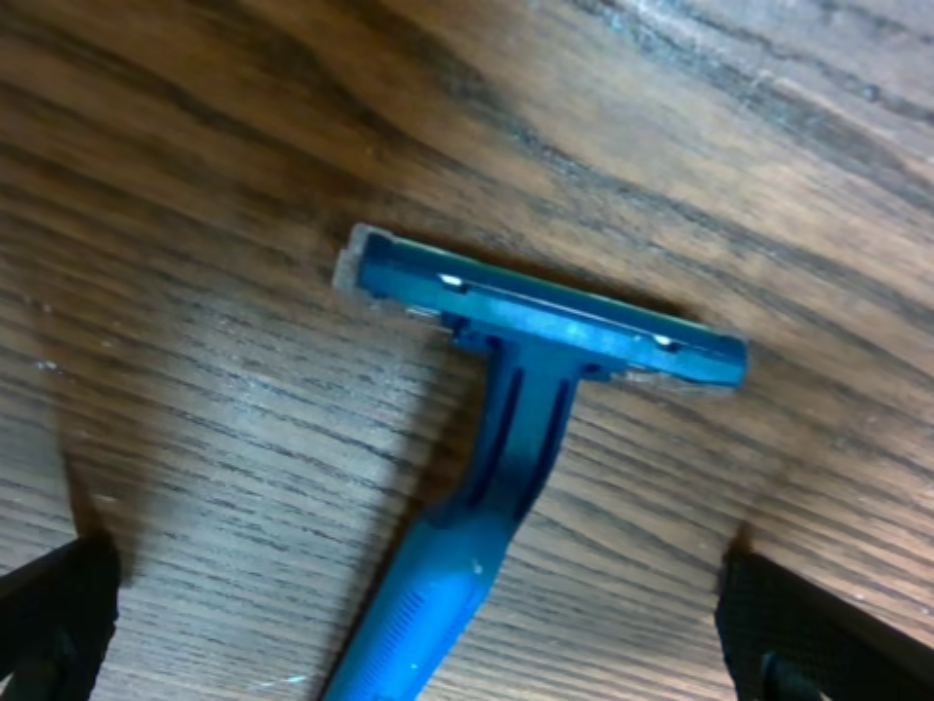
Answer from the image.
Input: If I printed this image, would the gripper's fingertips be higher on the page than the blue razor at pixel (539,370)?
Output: No.
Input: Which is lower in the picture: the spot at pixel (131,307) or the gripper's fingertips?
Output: The gripper's fingertips are lower in the picture.
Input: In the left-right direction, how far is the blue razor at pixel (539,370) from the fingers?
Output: From here, 14 mm to the right.
